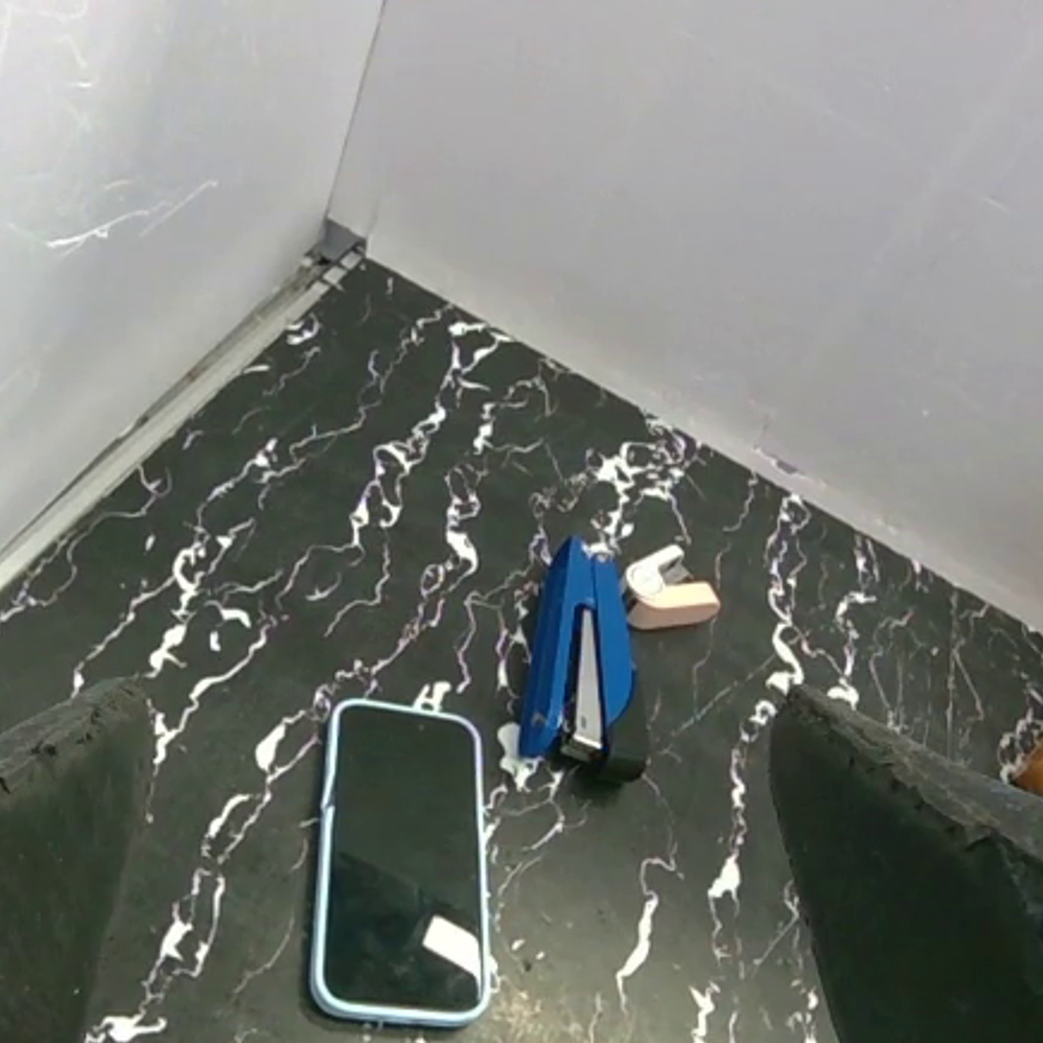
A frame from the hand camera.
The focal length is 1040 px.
Q1. Where along the depth axis is the light-blue case, counting from the camera?
A: 0.411 m B: 0.822 m C: 3.280 m D: 1.642 m
A1. A

Q2. Where along the depth axis is the phone located at x=398, y=943, counting from the camera?
A: 0.297 m B: 0.927 m C: 0.434 m D: 0.635 m
A2. C

Q3. What's the phone located at x=398, y=943's width?
A: 0.075 m B: 0.033 m C: 0.050 m D: 0.022 m
A3. A

